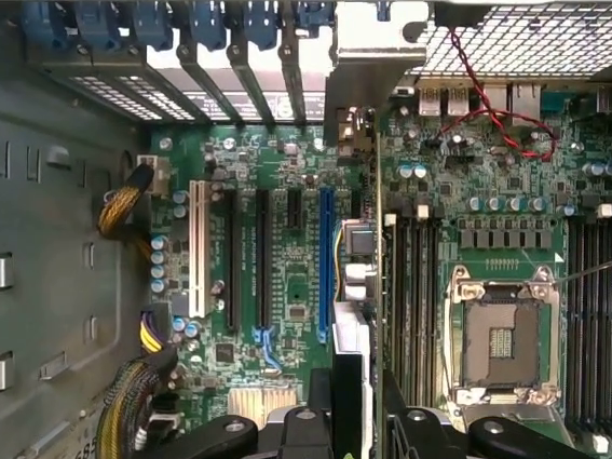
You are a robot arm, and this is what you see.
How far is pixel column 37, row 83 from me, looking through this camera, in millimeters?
180 mm
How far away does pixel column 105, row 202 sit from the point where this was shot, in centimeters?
23.2 cm
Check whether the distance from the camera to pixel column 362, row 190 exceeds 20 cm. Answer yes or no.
yes
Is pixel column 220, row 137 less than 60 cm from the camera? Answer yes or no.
yes
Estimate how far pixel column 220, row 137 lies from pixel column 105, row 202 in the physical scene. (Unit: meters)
0.085 m
